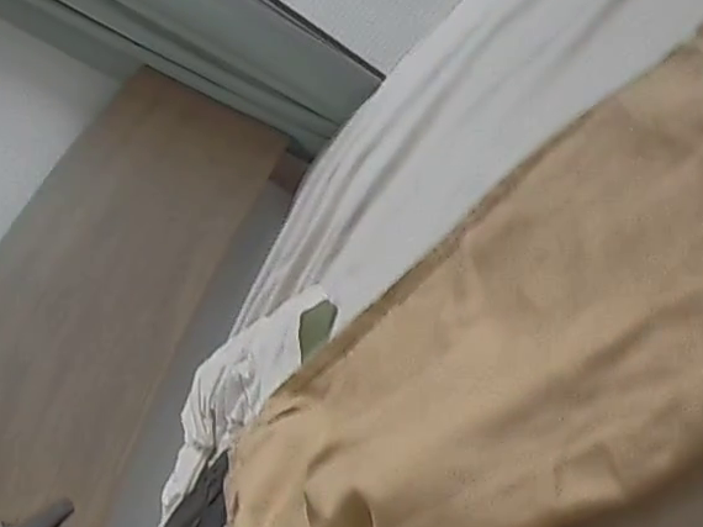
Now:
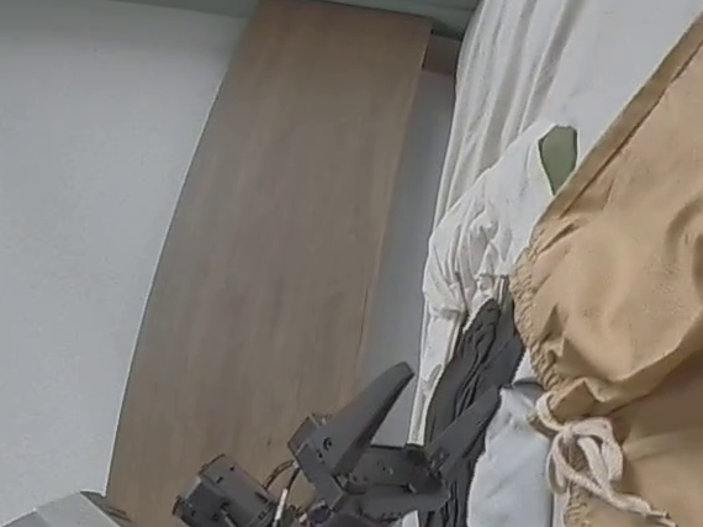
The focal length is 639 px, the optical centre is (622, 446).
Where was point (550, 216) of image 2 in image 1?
[282, 392]
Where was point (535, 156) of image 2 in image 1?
[296, 325]
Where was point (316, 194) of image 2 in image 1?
[126, 280]
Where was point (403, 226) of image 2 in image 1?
[203, 333]
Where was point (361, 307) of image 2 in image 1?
[139, 406]
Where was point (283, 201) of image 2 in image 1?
[93, 279]
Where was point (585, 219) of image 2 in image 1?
[306, 404]
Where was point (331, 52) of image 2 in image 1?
[185, 143]
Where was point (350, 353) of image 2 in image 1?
[116, 449]
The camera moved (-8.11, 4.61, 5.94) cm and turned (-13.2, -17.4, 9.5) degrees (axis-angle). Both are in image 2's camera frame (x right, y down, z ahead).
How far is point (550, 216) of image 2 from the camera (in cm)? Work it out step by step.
Same point in image 1: (282, 392)
Lens distortion: too large to triangulate
Depth by eye ≈ 46.6 cm
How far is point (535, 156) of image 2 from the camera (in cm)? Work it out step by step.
Same point in image 1: (296, 325)
Lens distortion: too large to triangulate
Depth by eye ≈ 53.6 cm
